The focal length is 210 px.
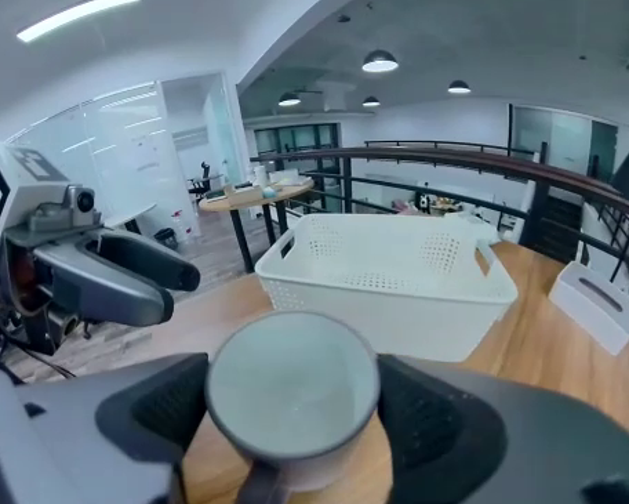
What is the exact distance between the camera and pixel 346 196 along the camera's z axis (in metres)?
1.662

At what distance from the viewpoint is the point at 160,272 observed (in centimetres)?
15.0

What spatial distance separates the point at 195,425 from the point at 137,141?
335.1 centimetres

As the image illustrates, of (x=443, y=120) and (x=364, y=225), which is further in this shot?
(x=443, y=120)

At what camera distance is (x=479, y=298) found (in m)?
0.204

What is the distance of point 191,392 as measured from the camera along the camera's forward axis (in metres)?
0.063

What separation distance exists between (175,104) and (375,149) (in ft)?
13.558

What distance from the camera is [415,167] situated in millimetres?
5716

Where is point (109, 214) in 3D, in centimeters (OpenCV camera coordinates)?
(-275.7, -52.4, 201.9)

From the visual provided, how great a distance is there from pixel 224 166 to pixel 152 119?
5.483 ft

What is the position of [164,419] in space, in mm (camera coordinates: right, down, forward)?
(-48, 56, 47)

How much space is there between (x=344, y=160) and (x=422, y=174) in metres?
5.235

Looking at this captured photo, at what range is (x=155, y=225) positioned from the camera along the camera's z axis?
7.936 feet

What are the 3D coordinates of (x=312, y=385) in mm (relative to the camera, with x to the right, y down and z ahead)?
(0, 53, 74)

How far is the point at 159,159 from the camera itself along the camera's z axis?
2223 mm

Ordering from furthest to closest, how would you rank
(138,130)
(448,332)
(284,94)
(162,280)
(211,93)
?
1. (284,94)
2. (211,93)
3. (138,130)
4. (448,332)
5. (162,280)

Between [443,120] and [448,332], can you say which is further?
[443,120]

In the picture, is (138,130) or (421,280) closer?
(421,280)

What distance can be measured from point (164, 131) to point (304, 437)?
335.4 centimetres

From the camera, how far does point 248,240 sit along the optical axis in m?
2.563

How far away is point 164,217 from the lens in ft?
8.104

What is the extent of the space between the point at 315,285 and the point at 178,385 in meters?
0.210

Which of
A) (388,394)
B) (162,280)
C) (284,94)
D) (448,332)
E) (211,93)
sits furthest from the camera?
(284,94)
